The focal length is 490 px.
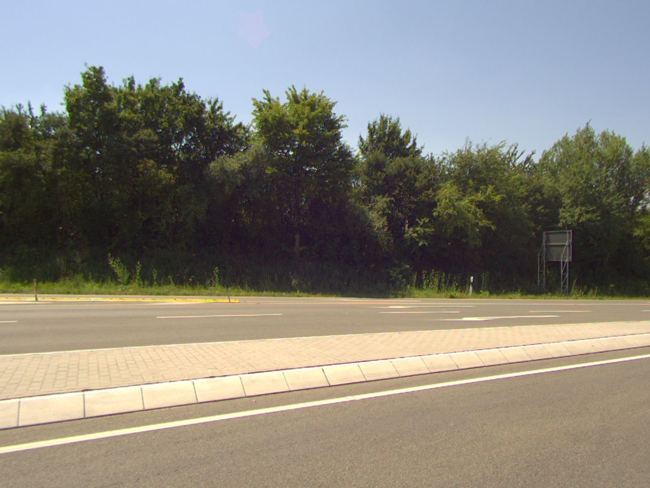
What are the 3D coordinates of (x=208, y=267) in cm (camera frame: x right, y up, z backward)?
(-609, -119, -2586)

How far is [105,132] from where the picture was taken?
25.3 m

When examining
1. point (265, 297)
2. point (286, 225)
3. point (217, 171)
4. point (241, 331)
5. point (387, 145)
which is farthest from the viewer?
point (387, 145)

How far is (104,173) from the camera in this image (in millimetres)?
25543

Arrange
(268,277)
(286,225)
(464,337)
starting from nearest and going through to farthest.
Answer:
(464,337) < (268,277) < (286,225)

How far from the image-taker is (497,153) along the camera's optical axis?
3337 cm

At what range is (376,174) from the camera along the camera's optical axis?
105 ft

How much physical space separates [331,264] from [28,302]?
17674mm

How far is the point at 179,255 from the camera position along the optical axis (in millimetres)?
26046

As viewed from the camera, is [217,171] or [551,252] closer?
[217,171]

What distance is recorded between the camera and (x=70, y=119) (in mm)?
25874

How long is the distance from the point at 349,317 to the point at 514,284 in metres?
24.1

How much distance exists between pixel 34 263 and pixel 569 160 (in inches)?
1421

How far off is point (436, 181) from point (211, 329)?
2552 centimetres

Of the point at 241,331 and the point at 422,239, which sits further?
the point at 422,239

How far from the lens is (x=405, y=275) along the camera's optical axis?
2913 centimetres

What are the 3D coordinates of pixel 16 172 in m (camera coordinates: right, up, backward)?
(-16.06, 3.57, -25.88)

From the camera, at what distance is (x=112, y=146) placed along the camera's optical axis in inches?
995

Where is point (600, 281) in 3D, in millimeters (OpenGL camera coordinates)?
(19462, -2558, -34772)

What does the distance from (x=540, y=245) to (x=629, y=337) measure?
25.1 meters

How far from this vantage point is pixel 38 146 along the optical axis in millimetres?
25671

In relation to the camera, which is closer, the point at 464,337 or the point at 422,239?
the point at 464,337

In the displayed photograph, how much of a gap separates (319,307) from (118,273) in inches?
484
